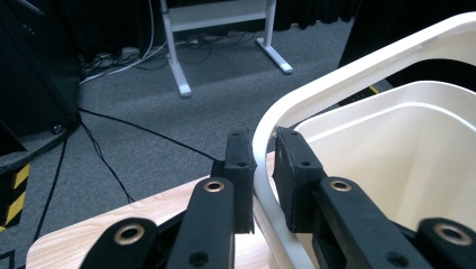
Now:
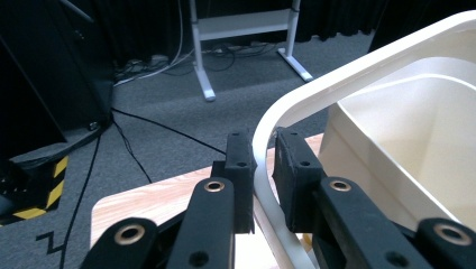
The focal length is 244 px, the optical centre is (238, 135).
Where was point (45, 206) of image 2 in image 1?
[4, 222]
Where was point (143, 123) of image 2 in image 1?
[114, 124]
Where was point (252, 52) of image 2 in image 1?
[229, 42]
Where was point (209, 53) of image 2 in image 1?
[184, 44]
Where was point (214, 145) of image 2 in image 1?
[191, 144]
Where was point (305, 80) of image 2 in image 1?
[285, 71]
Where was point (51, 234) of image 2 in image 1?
[11, 254]
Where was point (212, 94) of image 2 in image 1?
[188, 89]
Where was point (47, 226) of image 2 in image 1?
[7, 245]
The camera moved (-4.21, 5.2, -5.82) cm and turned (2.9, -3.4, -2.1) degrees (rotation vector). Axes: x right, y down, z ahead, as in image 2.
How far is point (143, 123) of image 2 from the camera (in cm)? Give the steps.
Match in image 1: (114, 124)
Lens distortion: small
Corrected for the turn = (114, 124) rotated by (-2.9, 3.4, 2.1) degrees = (132, 132)
Parallax in x = 132 − 143 = -11 px
Pixels from centre = 132 − 238 = -106 px
Depth = (focal length × move right − pixels from centre × move ahead) / parallax = (244 × (-4.21) − (-106) × (-5.82)) / (-11) = (-1027.24 − 616.92) / (-11) = -1644.16 / (-11) = 149.5 cm
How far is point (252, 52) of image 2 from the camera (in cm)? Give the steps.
Match in image 1: (229, 42)
Lens distortion: small
Corrected for the turn = (229, 42) rotated by (-2.9, 3.4, 2.1) degrees = (247, 56)
Parallax in x = 247 − 252 = -5 px, too small to triangulate
Depth ≈ 209.4 cm
